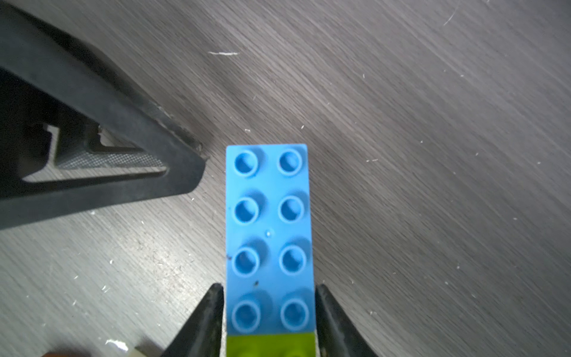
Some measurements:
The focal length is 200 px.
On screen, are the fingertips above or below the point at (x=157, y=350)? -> above
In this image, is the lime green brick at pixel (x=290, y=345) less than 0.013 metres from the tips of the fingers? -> no
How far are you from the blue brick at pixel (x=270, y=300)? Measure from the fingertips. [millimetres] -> 24
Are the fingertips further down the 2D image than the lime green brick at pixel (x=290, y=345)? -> no
